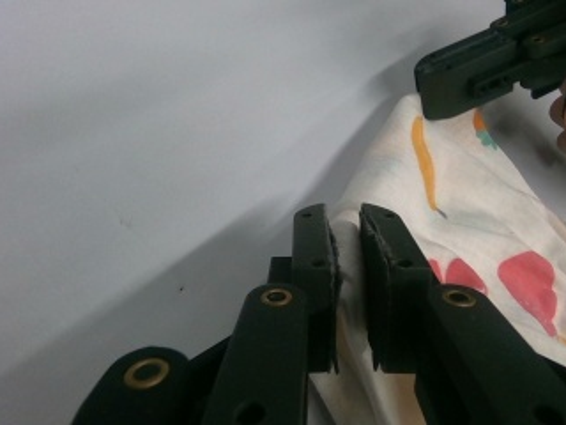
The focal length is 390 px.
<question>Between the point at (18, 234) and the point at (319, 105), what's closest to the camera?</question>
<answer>Going with the point at (18, 234).</answer>
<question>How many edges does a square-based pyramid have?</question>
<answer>Eight edges</answer>
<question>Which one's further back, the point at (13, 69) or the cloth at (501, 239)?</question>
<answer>The cloth at (501, 239) is further away.</answer>
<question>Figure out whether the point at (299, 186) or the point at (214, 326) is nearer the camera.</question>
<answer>Going with the point at (214, 326).</answer>
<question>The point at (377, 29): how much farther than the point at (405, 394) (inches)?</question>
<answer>The point at (377, 29) is farther by 4.9 in.</answer>
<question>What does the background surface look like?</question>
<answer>It is a plain, smooth, pale grey surface.</answer>
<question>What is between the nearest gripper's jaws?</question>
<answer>A white cloth with a colourful print is between the jaws.</answer>
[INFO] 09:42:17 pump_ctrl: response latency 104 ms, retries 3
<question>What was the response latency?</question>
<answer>104 ms</answer>
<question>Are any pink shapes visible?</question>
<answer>Yes, there are pink shapes printed on the fabric.</answer>
